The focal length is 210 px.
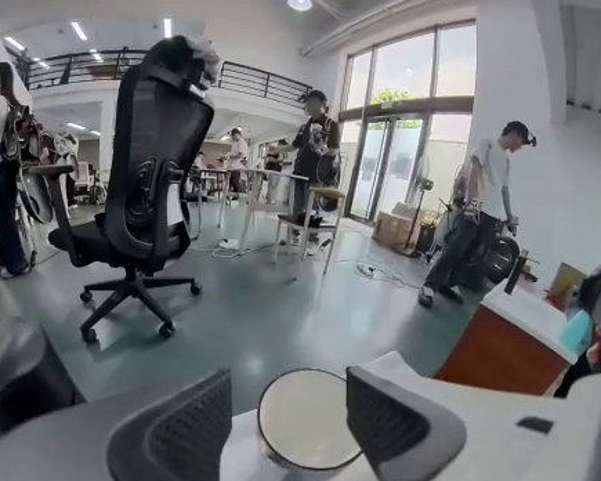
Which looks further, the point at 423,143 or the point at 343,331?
the point at 423,143

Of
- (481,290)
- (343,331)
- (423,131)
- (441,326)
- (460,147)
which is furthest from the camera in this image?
(423,131)

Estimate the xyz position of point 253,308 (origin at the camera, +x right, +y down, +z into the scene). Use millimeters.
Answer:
(-272, 394, 1133)

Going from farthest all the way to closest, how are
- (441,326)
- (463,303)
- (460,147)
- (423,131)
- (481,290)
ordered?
(423,131), (460,147), (481,290), (463,303), (441,326)

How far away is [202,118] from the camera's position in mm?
782

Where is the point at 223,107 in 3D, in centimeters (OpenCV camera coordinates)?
(-192.3, -349.0, 476.9)

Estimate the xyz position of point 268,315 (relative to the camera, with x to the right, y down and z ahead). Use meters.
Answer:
(-0.178, 0.421, 1.100)

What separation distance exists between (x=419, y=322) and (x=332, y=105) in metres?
5.795

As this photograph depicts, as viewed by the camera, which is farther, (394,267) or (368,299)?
(394,267)

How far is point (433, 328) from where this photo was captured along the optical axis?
1.223 m

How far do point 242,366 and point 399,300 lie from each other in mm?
1321

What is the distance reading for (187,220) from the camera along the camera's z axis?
90.3 centimetres

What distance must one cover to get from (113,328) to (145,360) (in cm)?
29.3

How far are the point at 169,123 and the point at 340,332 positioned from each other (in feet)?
4.068

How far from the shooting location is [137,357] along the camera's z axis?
0.637 m

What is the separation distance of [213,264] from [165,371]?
102.0 centimetres

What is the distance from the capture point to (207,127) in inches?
33.61

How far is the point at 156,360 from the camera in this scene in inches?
25.85

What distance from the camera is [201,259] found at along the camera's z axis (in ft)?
5.321

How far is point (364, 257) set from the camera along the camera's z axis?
2420 millimetres

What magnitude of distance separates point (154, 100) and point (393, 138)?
479.1 centimetres

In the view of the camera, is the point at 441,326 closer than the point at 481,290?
Yes

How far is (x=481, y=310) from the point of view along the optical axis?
60.6 centimetres
